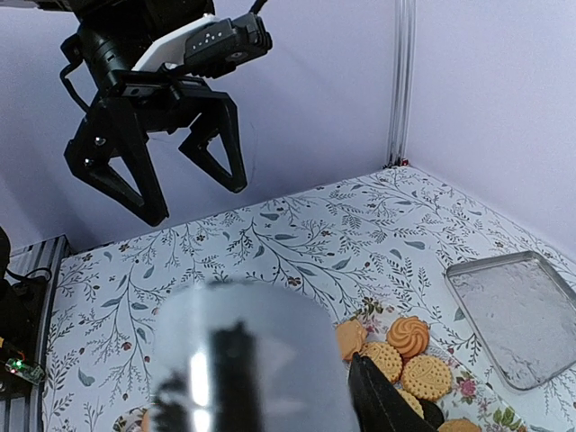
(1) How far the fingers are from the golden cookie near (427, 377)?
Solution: 0.198 metres
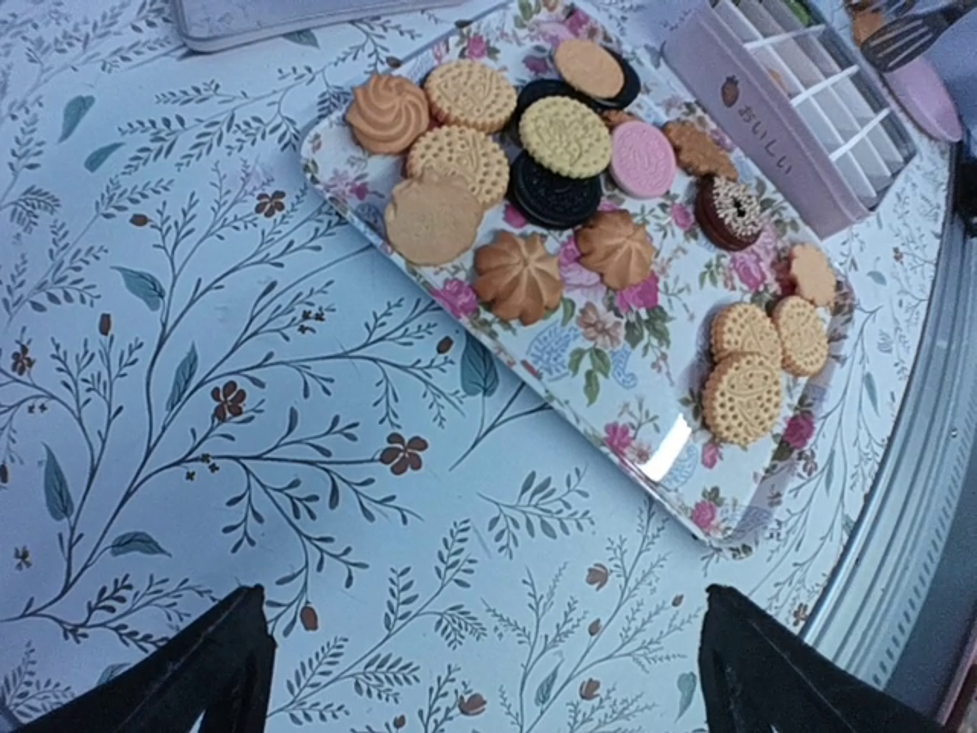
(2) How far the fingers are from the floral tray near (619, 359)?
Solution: 0.169 metres
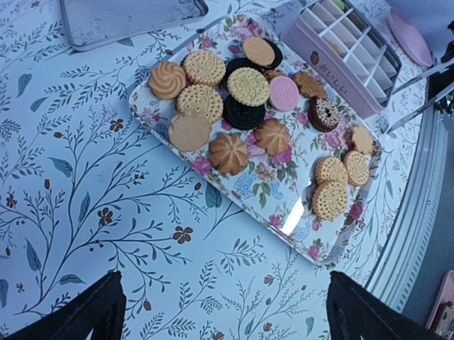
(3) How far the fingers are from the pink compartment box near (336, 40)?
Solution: 0.340 metres
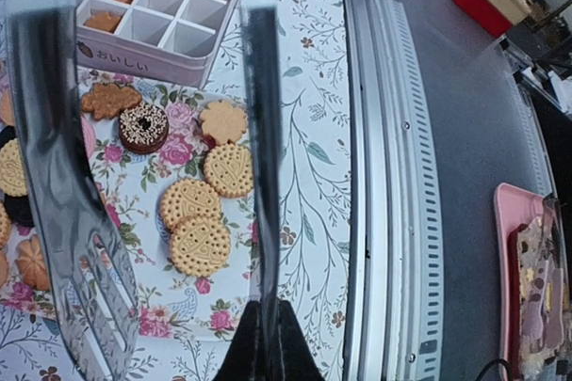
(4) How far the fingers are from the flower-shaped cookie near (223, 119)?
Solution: 0.209 metres
